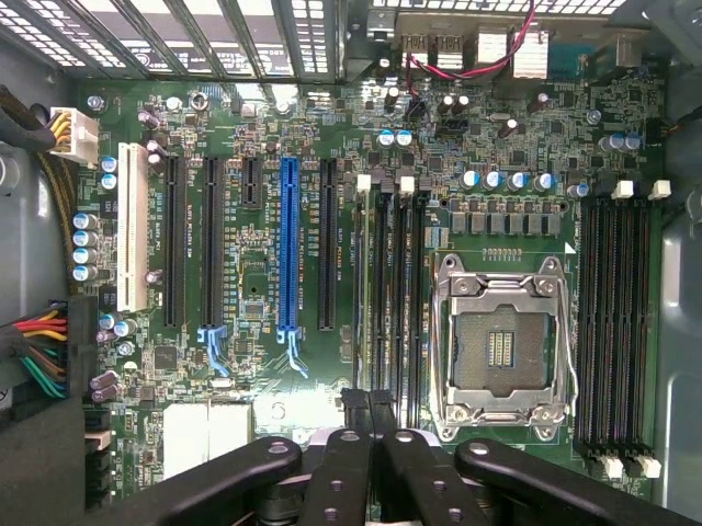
lens-to-point at (234, 25) distance:
18 centimeters
viewer distance to the point at (419, 192):
22 centimeters
Distance (the point at (386, 80), the point at (470, 191)):
8 centimeters
foreground pick, the point at (246, 464) vs the point at (470, 191):
The point at (246, 464)
depth of the point at (386, 80):
23 centimeters
